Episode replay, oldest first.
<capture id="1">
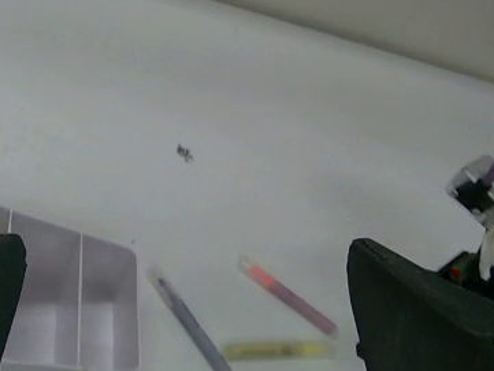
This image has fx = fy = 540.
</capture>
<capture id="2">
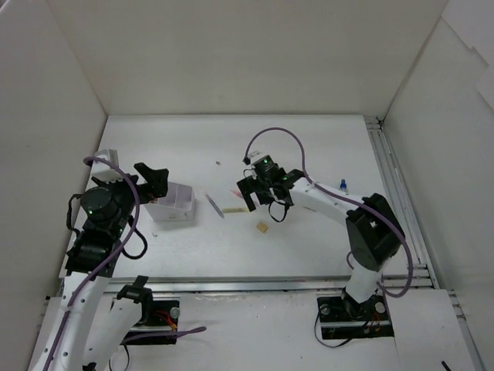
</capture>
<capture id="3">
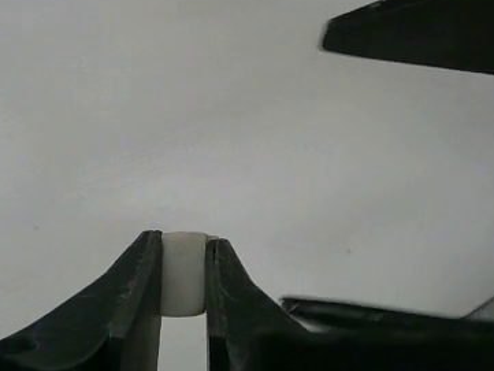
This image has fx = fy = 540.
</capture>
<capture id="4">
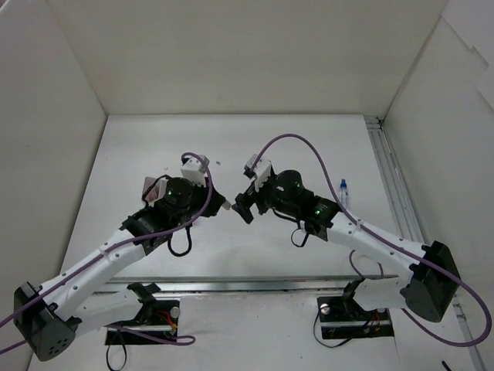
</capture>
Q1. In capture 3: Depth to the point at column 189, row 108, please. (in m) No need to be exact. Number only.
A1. 0.38

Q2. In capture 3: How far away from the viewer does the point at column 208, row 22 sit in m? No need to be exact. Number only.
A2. 0.40

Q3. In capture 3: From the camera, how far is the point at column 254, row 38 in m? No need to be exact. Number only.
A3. 0.42

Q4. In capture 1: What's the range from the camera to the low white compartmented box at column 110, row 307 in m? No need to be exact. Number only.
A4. 0.43

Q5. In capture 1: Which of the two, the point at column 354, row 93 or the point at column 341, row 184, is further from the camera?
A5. point at column 354, row 93

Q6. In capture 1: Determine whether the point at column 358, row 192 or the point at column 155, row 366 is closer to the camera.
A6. point at column 155, row 366

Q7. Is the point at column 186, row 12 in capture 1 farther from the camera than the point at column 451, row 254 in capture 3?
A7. Yes.

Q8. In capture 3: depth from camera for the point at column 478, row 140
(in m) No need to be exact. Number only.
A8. 0.51

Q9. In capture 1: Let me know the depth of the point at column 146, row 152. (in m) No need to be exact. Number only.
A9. 0.54

